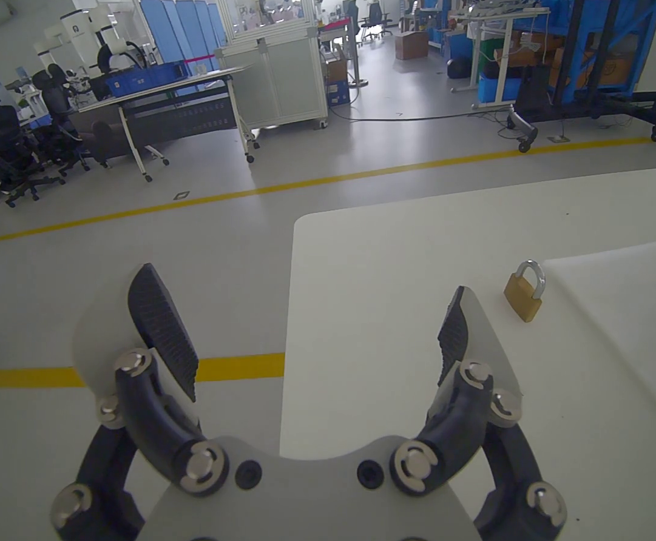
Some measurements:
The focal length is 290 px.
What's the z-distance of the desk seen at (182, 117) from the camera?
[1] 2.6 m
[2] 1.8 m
1
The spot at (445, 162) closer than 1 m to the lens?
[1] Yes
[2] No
2
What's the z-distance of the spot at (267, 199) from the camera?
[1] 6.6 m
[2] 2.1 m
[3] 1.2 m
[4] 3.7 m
2
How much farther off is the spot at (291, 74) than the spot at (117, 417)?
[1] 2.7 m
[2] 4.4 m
1
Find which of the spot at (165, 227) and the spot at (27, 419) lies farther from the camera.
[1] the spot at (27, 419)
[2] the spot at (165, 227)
2
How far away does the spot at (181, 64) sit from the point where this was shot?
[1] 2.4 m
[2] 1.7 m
1
